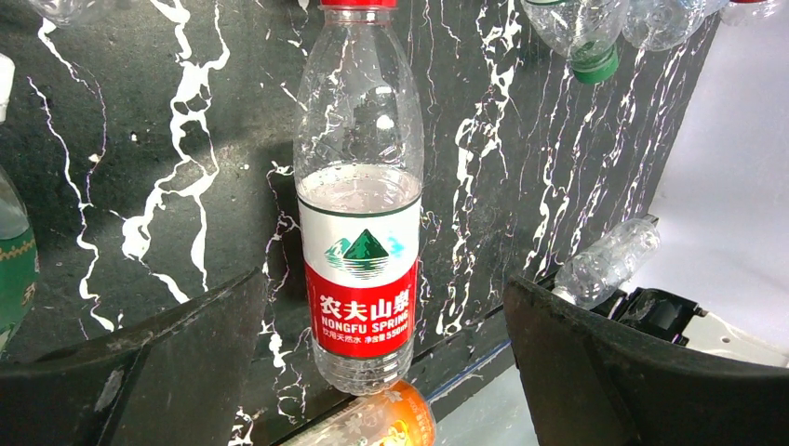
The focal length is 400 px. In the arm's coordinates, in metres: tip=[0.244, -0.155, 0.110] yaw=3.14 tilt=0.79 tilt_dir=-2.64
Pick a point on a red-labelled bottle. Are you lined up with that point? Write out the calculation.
Red-labelled bottle: pixel (357, 232)
Spot straight below the gripper: (300, 220)
Gap right in the picture ≈ 0.016 m
Gap up in the picture ≈ -0.003 m
Picture right, in the arm's axes = (cos(yaw), sin(yaw)) = (cos(3.14), sin(3.14)) = (-1.000, 0.002)
Picture up, in the arm's axes = (-sin(yaw), cos(yaw)) = (-0.002, -1.000)
Move = gap right · picture right + gap up · picture up = 0.016 · (-1.000, 0.002) + (-0.003) · (-0.002, -1.000) = (-0.016, 0.003) m
New position = tip + move = (0.244, -0.155) + (-0.016, 0.003) = (0.228, -0.152) m
Distance to move = √((-0.016)² + 0.003²) = 0.016 m
Lined up (within 0.02 m)? 0.016 < 0.02, so yes
